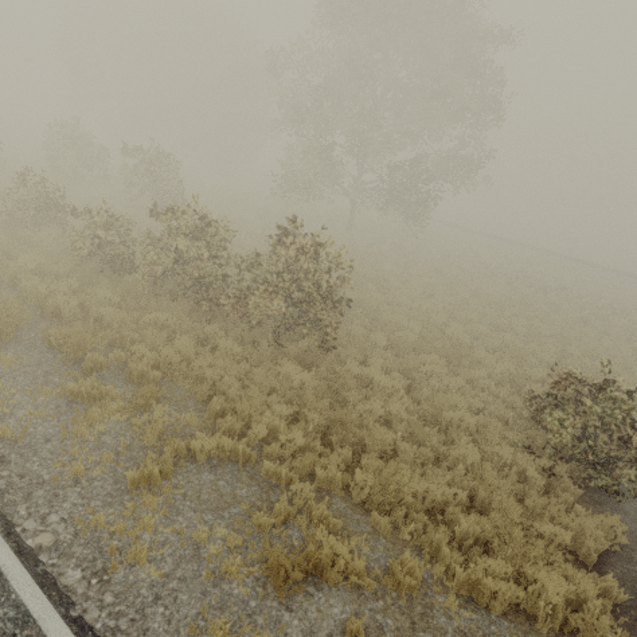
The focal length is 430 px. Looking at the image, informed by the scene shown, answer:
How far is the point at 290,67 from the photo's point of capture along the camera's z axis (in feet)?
88.6

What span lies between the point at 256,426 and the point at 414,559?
121 inches

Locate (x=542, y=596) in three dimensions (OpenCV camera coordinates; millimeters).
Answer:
(2765, 3447, 5519)

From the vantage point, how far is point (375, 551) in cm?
572

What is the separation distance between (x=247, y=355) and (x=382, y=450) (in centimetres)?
364

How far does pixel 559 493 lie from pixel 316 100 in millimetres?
21738

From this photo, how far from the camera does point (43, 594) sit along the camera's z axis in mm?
4095

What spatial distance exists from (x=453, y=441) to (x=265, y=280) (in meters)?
5.59

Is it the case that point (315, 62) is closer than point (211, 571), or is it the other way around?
point (211, 571)

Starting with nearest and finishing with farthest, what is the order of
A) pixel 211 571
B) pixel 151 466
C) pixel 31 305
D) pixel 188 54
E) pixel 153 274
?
pixel 211 571
pixel 151 466
pixel 31 305
pixel 153 274
pixel 188 54

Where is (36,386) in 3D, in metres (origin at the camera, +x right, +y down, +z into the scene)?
(-4.78, 1.15, 7.08)

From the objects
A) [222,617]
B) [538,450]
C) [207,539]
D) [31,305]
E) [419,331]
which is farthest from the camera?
[419,331]

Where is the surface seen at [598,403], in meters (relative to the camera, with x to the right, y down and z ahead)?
(4.89, 1.49, 7.79)

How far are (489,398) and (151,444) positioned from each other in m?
7.61

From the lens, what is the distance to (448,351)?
12080 mm

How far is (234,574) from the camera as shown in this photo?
4897 mm

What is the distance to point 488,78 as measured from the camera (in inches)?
926

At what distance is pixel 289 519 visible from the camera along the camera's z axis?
19.0 feet

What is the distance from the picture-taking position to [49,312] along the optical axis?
939cm

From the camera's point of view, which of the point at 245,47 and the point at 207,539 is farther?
the point at 245,47

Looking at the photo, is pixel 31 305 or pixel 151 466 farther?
pixel 31 305
